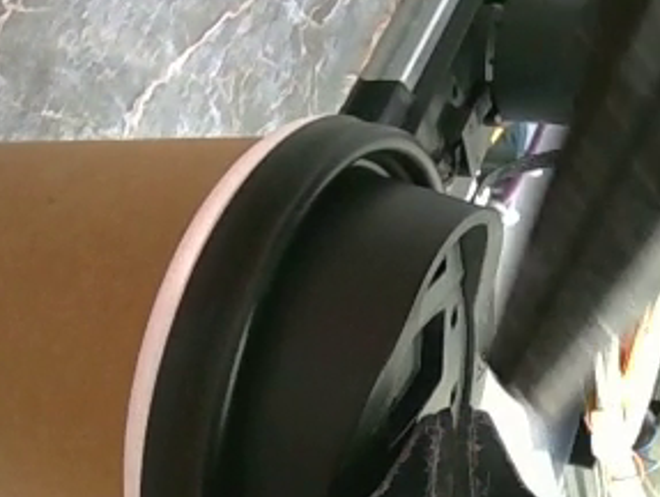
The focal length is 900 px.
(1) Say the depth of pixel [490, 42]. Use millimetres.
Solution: 414 mm
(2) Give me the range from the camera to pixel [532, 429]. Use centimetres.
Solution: 65.3 cm
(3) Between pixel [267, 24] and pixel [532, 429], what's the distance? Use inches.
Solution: 17.7 in
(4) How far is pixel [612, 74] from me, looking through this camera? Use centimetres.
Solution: 9.0 cm
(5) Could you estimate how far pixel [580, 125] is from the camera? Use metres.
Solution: 0.094 m
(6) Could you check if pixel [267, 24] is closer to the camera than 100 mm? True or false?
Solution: False
